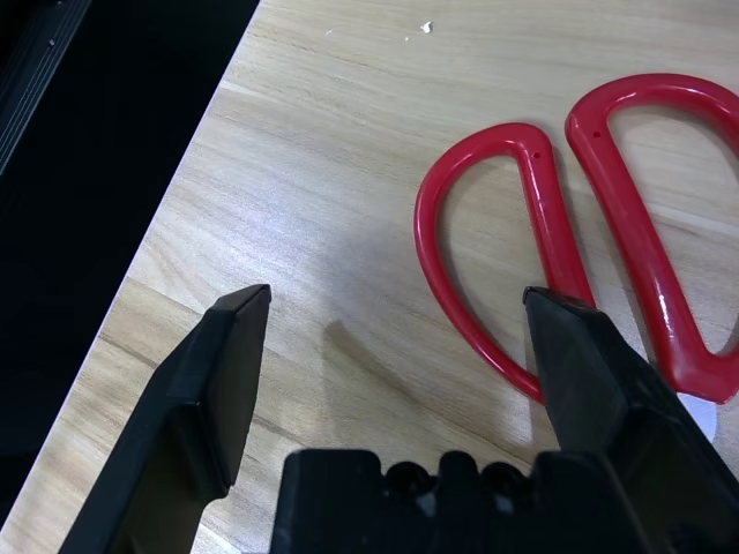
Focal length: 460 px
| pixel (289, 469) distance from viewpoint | 6.2 centimetres |
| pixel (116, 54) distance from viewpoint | 38.2 centimetres |
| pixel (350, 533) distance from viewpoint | 5.5 centimetres |
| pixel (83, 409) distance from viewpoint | 14.9 centimetres |
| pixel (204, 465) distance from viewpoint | 8.5 centimetres |
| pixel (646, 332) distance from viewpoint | 11.5 centimetres |
